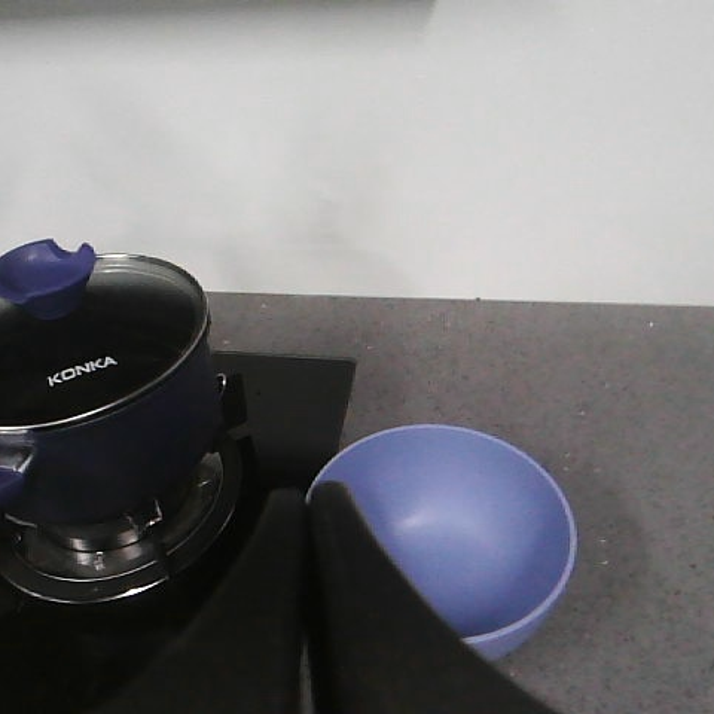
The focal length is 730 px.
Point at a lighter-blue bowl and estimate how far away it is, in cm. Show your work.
Position in the image: (449, 527)
Opposite edges: (371, 434), (555, 601)
Size in the image = √((555 − 371)² + (601 − 434)²) = 248 px
Actual size ≈ 14.7 cm
Distance = focal length × actual size ÷ size in the image = 730 × 14.7 ÷ 248 = 43.3 cm
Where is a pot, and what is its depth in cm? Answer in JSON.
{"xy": [116, 432], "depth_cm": 39.2}
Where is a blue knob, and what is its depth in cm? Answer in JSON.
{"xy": [42, 277], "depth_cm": 40.7}
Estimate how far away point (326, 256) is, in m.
0.69
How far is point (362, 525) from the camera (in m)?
0.10
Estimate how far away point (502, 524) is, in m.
0.45
